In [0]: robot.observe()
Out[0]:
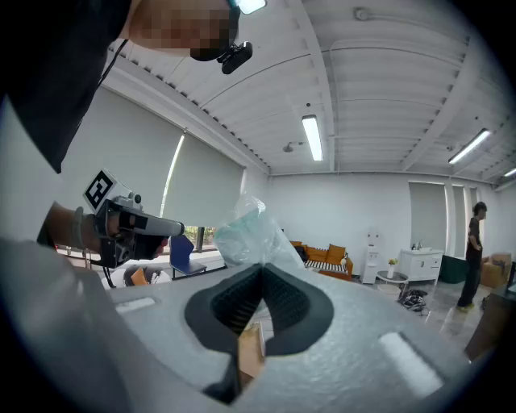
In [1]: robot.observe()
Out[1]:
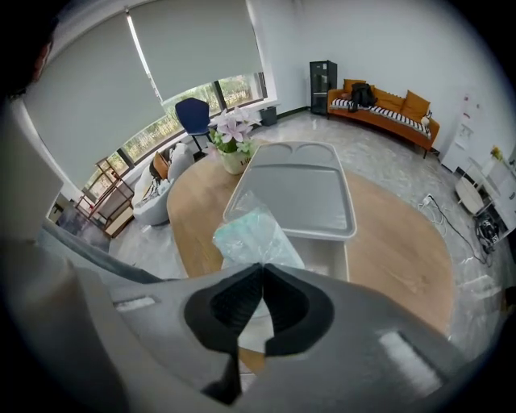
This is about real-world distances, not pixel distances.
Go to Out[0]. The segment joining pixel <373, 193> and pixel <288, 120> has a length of 282 cm.
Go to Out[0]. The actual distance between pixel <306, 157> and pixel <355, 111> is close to 169 cm.
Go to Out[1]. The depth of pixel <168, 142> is 144 cm.
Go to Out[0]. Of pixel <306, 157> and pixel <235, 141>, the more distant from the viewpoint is pixel <306, 157>.
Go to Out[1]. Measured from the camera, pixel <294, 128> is 172 cm away.
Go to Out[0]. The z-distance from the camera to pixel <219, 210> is 263 cm.
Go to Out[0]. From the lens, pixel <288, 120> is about 187 cm away.
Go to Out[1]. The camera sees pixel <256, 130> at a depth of 198 cm.
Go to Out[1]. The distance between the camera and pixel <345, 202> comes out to 17 cm.
